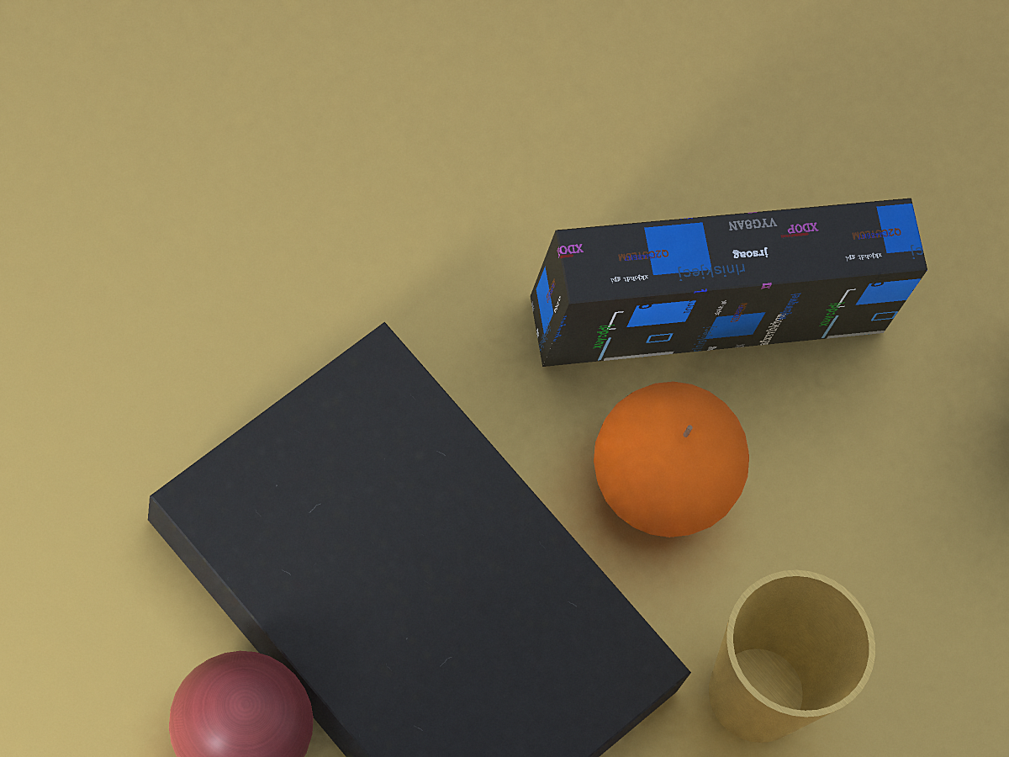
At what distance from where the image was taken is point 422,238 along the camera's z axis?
147.1 centimetres

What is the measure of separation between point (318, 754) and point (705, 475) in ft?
0.746

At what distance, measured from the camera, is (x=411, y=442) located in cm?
138.9

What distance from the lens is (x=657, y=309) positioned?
1403 millimetres

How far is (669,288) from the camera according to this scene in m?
1.387

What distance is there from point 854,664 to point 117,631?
351mm

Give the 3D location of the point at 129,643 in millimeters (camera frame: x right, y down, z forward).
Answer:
(-179, 126, 1372)

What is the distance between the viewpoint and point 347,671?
134.3 centimetres

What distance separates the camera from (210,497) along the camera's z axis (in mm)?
1365

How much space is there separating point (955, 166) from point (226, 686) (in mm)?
499

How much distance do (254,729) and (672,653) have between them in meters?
0.207

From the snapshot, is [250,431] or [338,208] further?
[338,208]

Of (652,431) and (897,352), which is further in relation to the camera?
(897,352)

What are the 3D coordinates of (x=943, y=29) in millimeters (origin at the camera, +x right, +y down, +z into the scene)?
(239, -190, 1560)

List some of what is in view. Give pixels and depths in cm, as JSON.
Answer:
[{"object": "cup", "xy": [789, 655], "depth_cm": 140.6}]

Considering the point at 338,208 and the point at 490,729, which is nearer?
the point at 490,729

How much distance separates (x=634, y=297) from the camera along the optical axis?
138.3 cm

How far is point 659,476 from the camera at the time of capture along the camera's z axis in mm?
1373
